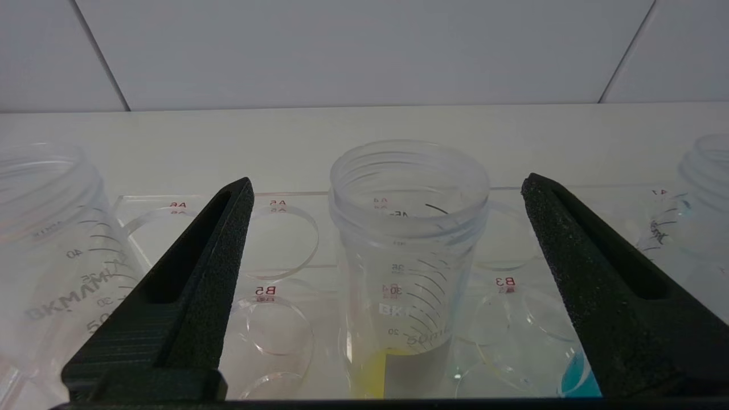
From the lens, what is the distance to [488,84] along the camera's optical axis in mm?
483

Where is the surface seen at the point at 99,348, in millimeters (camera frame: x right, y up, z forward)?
(-47, -26, 65)

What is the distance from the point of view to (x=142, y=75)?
0.457 metres

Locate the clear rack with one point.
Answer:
[295, 200]

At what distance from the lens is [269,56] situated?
447 mm

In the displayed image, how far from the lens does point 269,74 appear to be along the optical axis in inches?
18.27

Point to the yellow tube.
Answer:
(406, 256)

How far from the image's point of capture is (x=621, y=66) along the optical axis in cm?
46.6

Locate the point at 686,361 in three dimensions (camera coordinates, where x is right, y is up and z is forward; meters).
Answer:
(0.056, -0.028, 0.063)

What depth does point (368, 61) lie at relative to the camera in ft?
1.497

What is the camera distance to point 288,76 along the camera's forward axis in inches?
18.37

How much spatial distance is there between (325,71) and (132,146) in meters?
0.248

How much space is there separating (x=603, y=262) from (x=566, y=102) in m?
0.500

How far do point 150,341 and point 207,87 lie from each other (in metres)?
0.468

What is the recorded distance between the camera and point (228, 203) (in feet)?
0.349

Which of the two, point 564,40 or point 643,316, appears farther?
point 564,40

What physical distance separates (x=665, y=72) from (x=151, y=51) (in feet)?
2.104

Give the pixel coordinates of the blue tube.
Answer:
(581, 373)

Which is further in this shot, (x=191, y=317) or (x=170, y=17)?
(x=170, y=17)

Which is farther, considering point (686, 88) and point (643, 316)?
point (686, 88)
